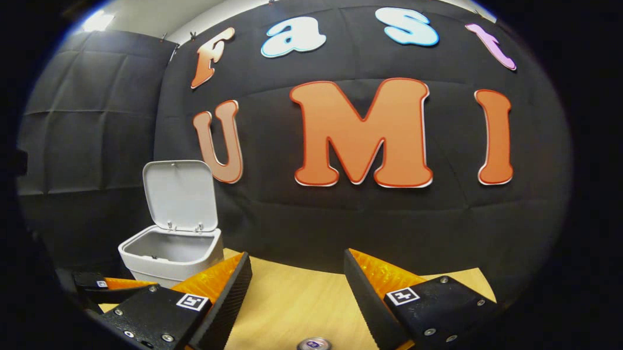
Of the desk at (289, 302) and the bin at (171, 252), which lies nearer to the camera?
bin

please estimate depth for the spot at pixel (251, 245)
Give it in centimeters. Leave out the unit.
65.3

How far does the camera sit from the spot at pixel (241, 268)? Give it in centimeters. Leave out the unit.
11.4

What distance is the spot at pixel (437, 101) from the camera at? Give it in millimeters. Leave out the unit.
359

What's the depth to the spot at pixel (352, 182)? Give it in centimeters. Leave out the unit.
47.0

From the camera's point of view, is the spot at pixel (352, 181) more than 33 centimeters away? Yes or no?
yes

